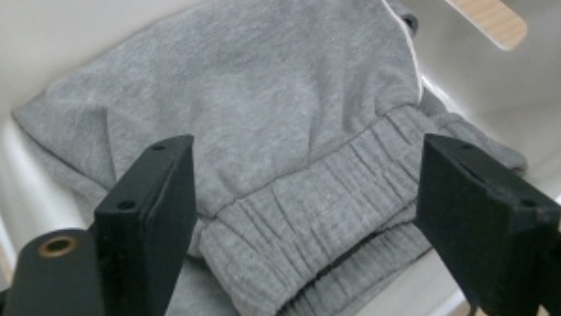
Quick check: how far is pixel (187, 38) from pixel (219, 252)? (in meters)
0.123m.
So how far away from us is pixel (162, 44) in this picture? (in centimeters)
21.9cm.
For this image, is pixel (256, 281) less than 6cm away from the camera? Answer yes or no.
No.
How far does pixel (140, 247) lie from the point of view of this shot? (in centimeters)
6.3cm.
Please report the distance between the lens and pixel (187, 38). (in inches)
8.7in.
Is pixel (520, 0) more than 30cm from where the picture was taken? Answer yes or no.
No.
